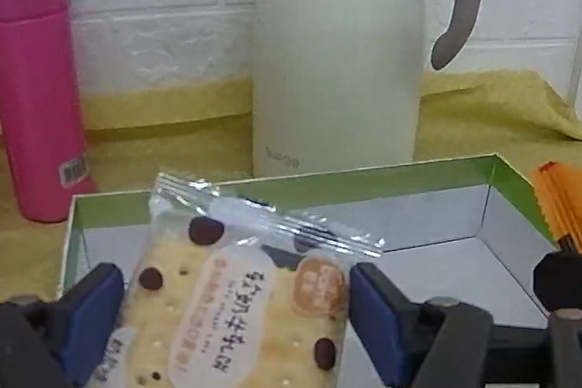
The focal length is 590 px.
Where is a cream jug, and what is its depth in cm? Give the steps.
Location: (339, 20)
Edges: (254, 13), (475, 24)
Apparent size = √((475 - 254)² + (24 - 13)²) = 221 px
True size ≈ 15.6 cm
Distance from the camera = focal length × true size / apparent size = 590 × 15.6 / 221 = 41.6 cm
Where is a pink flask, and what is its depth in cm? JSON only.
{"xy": [34, 83], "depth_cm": 38.9}
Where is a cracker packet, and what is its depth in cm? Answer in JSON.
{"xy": [233, 334], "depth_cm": 13.3}
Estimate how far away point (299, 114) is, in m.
0.418
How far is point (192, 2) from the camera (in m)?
0.479
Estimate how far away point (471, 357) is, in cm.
8.1
